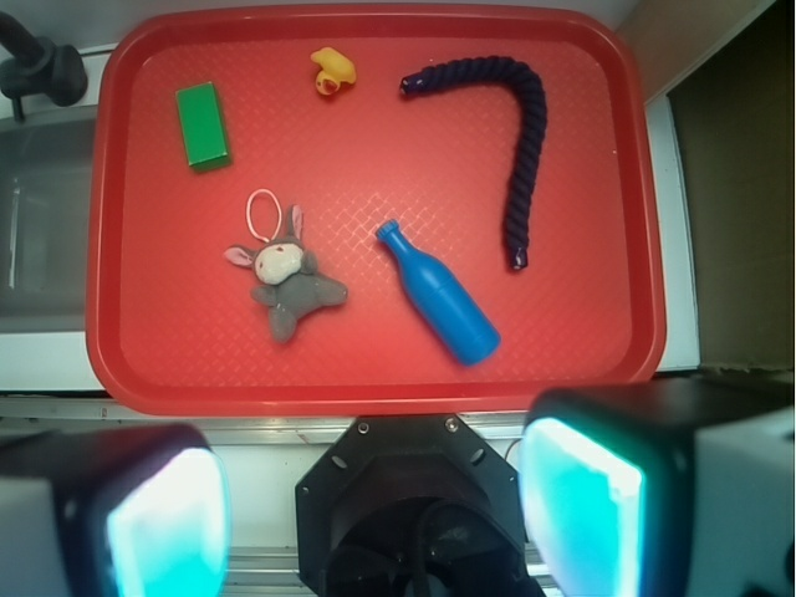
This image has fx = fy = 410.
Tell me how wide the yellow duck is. About 2.8 centimetres
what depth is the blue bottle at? About 28.0 centimetres
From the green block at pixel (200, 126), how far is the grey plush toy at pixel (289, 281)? About 13.6 centimetres
